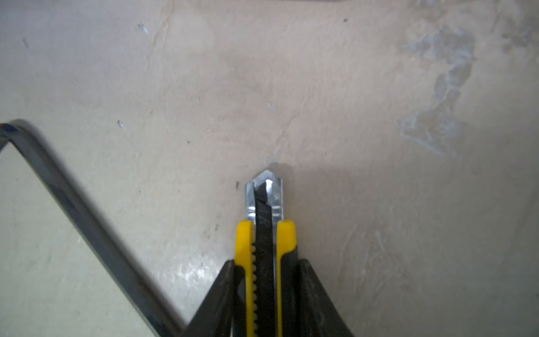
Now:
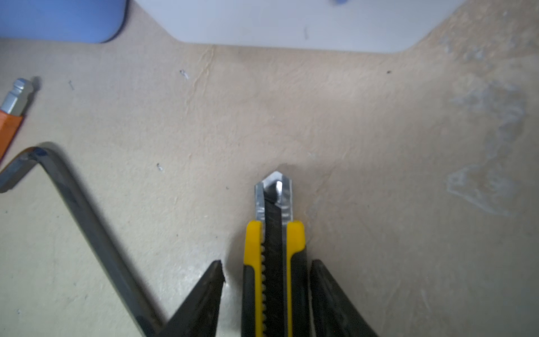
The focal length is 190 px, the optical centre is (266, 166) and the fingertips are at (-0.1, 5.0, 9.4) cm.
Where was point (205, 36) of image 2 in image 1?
out of view
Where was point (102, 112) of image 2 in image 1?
[59, 70]
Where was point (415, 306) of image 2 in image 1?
[370, 247]
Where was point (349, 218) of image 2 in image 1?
[308, 165]
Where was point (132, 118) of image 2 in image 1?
[90, 75]
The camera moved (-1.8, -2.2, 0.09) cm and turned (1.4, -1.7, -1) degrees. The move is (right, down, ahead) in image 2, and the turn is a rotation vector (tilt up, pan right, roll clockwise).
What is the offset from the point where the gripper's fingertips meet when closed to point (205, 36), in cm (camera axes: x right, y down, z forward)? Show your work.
Match in image 1: out of view, so can't triangulate
Depth by eye ≈ 10.2 cm
Right of the camera ≈ -3.3 cm
Down from the camera ≈ -6.5 cm
From the fingertips = (right, down, depth) - fingertips = (-3.3, -6.5, 10.2) - (-0.1, 5.0, 9.4) = (-3.2, -11.5, 0.8) cm
Between the fingers? no
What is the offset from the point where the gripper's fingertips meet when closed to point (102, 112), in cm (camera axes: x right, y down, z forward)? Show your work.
Match in image 1: (59, 70)
Lens distortion: small
Corrected for the turn = (59, 70) rotated by (-1.4, 1.7, 1) degrees = (75, 75)
Shift in y = 75 - 112 = -37 px
Pixels from centre = 75 - 166 = -91 px
Depth = (focal length * move down - pixels from centre * move ahead) / shift = (190 * (-2.2) - (-91) * 0.09) / (-37) = (-418 - (-8.19)) / (-37) = -409.81 / (-37) = 11.1 cm
Right of the camera ≈ -9.6 cm
Down from the camera ≈ -3.0 cm
From the fingertips = (right, down, depth) - fingertips = (-9.6, -3.0, 11.1) - (-0.1, 5.0, 9.4) = (-9.5, -8.0, 1.7) cm
Between the fingers? no
